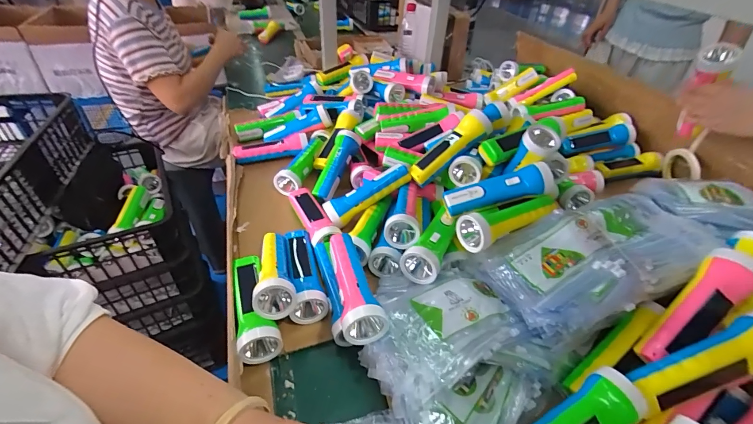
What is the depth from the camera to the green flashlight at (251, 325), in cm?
48.8
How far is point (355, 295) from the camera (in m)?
0.456
